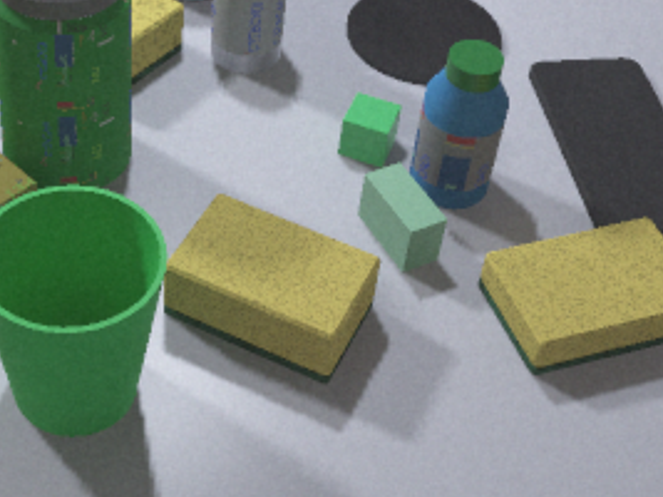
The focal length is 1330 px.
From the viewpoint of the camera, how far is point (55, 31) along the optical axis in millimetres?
662

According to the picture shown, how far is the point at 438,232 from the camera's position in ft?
2.411

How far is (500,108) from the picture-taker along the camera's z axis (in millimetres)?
738

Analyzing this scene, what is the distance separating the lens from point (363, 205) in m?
0.761

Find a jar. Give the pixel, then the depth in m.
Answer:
(63,53), 0.672 m

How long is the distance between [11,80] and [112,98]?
0.056 meters

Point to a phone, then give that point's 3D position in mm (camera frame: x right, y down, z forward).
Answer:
[624, 147], at (175, -61, 821)

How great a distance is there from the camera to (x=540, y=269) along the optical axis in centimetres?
72.2

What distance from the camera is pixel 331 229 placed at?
0.761 m

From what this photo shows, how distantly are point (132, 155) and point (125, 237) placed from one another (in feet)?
0.516

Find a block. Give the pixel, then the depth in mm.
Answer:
[401,217], 728 mm

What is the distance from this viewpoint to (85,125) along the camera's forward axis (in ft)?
2.341

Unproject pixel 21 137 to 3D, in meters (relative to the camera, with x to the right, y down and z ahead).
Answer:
(-0.172, -0.061, 0.723)

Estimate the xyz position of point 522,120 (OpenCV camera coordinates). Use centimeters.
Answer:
(11.8, -8.0, 84.1)

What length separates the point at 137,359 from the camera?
626 mm
